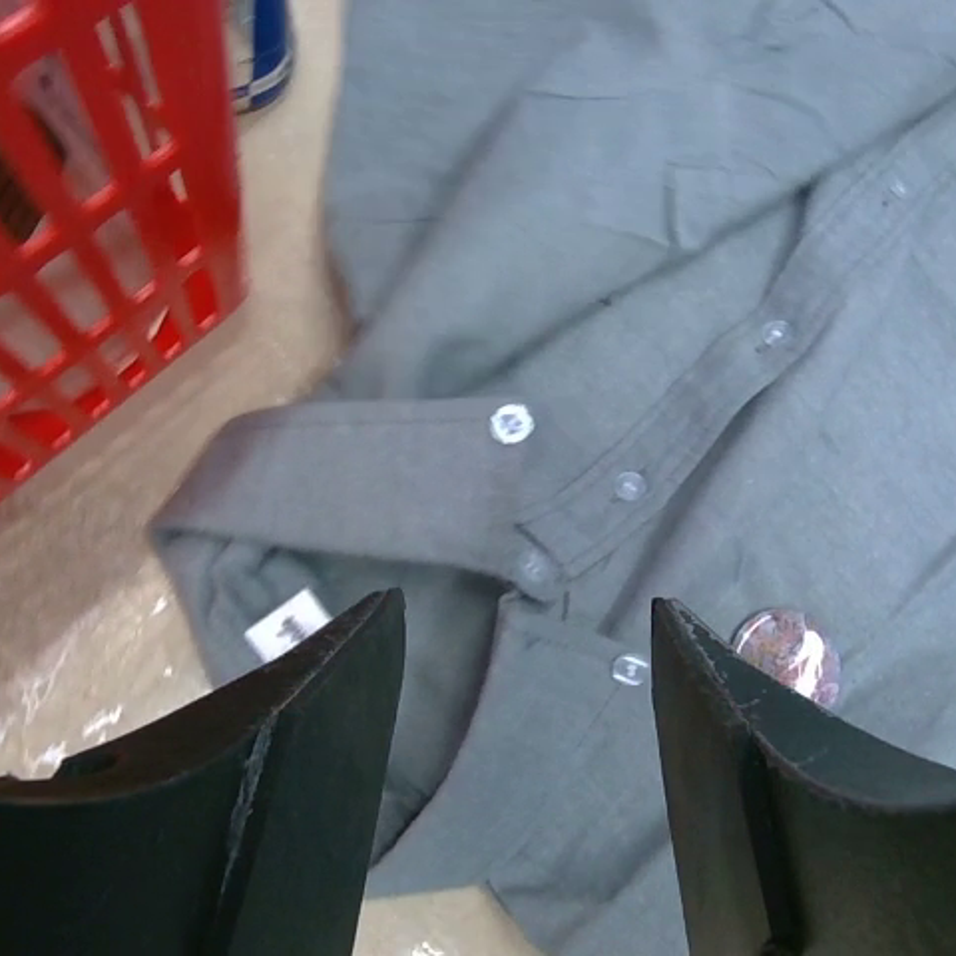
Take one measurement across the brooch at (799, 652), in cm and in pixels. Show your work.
Actual span ≈ 4.3 cm
Edges: (746, 619), (839, 678)
Apparent span = √((839 - 746)² + (678 - 619)²) = 110 px
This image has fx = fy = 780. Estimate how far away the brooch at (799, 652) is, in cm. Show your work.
Distance = focal length · actual span / apparent span = 780 · 4.3 / 110 = 30.5 cm
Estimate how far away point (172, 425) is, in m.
0.263
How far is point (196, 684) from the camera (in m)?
0.252
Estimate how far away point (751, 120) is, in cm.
33.2
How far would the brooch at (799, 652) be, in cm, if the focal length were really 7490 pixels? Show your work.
Distance = focal length · actual span / apparent span = 7490 · 4.3 / 110 = 292.8 cm
